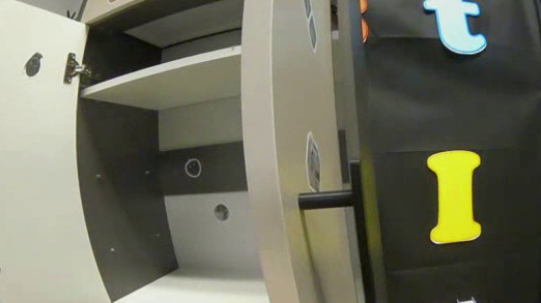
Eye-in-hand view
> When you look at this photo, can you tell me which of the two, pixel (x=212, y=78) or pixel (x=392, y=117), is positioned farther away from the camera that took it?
Pixel (x=392, y=117)
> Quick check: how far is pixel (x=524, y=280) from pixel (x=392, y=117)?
0.779 m
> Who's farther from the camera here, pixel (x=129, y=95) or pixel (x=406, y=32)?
Pixel (x=406, y=32)
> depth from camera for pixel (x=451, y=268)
0.849 m
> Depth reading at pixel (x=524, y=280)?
0.776 m
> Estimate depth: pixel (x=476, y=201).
0.837 m
